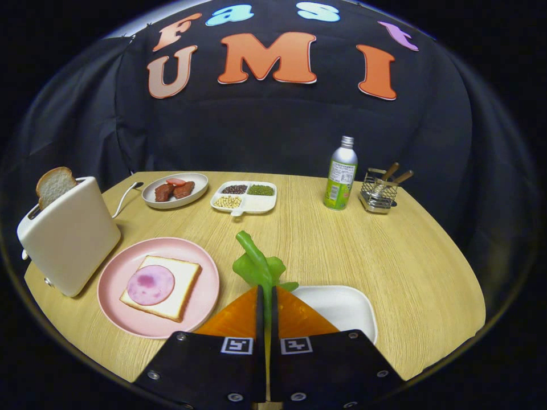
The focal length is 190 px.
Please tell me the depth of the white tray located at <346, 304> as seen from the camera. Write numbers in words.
Twenty-one centimetres.
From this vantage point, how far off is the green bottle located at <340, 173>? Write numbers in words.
Forty-one centimetres.
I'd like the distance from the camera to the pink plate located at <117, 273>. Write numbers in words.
Twenty-one centimetres.
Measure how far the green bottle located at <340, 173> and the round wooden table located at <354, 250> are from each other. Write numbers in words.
Twenty centimetres.
